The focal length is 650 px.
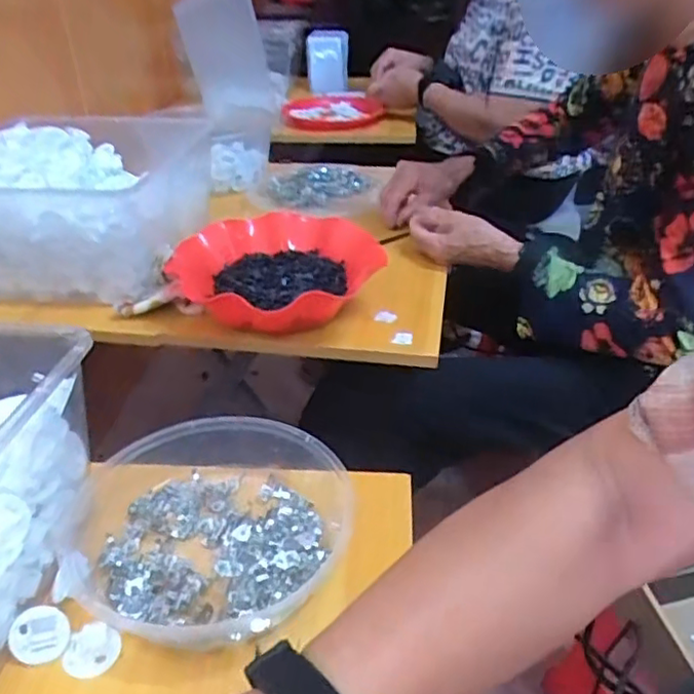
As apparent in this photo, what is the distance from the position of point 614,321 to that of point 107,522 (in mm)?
543

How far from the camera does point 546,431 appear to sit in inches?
29.01

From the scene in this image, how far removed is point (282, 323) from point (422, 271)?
23.7cm

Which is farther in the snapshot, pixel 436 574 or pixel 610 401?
pixel 610 401

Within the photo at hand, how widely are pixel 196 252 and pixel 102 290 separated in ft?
0.39

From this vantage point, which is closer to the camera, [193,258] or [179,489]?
[179,489]

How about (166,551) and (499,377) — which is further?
(499,377)

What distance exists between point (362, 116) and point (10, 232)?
926 mm

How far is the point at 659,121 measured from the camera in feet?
2.26

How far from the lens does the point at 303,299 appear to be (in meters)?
0.62

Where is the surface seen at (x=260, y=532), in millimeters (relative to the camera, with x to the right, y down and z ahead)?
(-61, 130, 459)

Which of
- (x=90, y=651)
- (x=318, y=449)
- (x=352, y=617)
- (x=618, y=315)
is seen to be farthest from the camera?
(x=618, y=315)

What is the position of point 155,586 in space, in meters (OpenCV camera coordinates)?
(-0.124, 0.156, 0.424)

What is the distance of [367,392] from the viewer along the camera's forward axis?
0.77 metres

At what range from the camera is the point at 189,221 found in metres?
0.94

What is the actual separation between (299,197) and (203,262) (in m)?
0.30

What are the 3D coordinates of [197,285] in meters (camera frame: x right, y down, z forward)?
(-0.158, -0.065, 0.691)

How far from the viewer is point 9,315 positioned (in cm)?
75.3

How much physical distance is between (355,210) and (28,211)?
18.90 inches

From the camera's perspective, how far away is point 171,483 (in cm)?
50.7

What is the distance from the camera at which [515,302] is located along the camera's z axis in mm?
774

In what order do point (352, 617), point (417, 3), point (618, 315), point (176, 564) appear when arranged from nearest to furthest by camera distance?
point (352, 617), point (176, 564), point (618, 315), point (417, 3)

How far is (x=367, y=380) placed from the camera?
2.498ft
